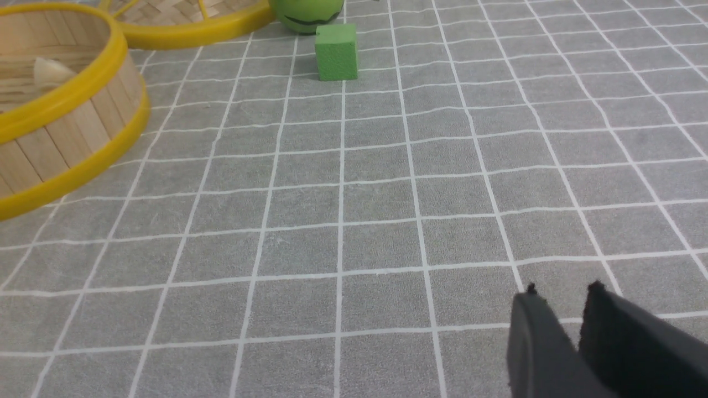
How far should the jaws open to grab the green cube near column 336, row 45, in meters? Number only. 0.035
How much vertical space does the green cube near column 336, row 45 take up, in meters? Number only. 0.036
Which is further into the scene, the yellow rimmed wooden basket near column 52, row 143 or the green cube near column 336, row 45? green cube
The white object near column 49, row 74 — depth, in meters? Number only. 0.380
